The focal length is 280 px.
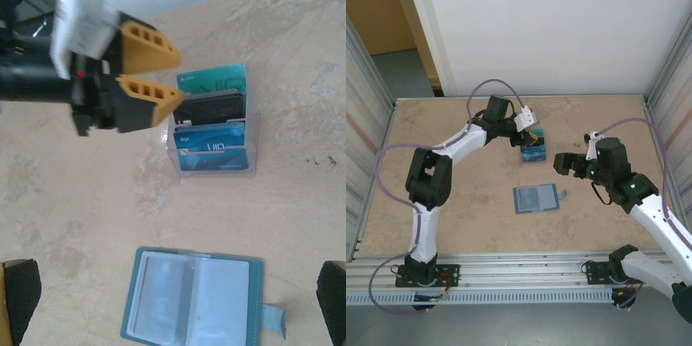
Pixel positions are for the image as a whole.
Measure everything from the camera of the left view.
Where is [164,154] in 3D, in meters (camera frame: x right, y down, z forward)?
(-0.012, -0.028, 0.422)

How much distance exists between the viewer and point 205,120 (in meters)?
0.357

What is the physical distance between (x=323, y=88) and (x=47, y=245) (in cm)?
45.9

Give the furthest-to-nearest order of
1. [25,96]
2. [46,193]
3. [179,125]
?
[46,193], [179,125], [25,96]

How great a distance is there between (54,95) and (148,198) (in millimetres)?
202

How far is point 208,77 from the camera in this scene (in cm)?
35.5

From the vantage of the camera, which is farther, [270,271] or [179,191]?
[179,191]

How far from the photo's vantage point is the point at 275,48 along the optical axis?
0.411 m

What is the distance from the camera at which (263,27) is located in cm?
43.8

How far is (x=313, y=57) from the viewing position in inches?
14.83

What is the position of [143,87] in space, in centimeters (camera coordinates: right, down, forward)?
(-2.5, -7.3, 24.2)

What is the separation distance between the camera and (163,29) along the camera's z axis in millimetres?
551

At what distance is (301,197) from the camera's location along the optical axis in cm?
31.1

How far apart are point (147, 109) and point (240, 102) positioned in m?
0.134

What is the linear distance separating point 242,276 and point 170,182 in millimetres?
157

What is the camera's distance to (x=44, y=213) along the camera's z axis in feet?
1.593

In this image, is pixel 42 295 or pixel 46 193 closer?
pixel 42 295
